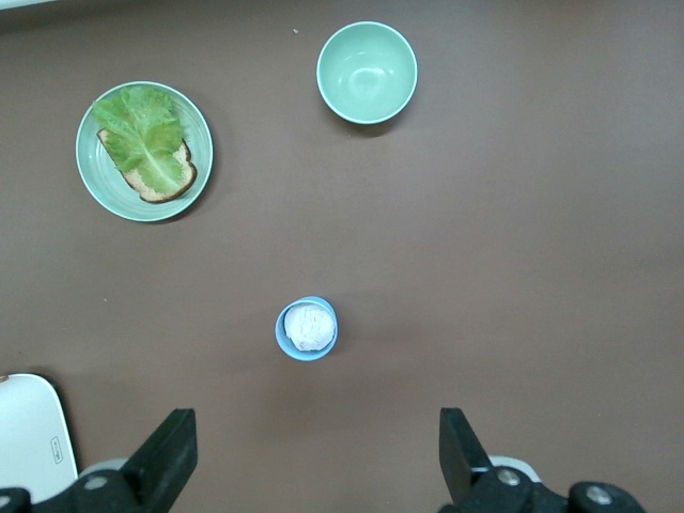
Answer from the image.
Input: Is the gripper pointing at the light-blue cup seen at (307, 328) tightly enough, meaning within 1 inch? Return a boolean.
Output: False
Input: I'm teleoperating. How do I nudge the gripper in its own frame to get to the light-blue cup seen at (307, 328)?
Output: 1.6 inches to the left; 2.4 inches down; 15.2 inches forward
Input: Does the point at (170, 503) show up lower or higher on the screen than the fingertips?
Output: Lower
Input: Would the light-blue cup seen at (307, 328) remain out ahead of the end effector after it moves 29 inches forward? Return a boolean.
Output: False
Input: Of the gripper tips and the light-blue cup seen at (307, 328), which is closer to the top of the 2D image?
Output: The light-blue cup seen at (307, 328)
